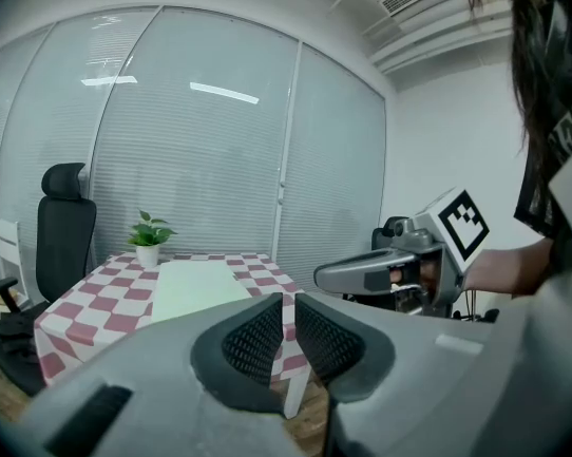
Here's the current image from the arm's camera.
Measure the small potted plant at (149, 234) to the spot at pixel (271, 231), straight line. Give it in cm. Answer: 65.3 centimetres
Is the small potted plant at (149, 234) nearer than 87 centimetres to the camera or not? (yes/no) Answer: yes
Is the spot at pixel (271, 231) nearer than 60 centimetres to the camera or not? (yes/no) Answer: no
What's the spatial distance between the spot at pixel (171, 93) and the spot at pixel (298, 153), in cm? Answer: 84.2 centimetres
